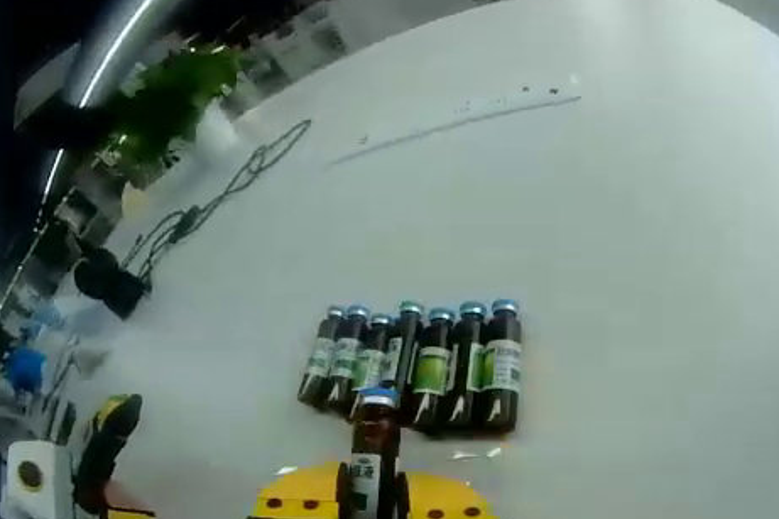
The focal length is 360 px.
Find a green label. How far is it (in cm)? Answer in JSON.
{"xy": [435, 360], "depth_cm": 17.8}
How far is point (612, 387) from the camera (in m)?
0.141
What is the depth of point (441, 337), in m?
0.185
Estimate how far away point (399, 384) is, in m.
0.180
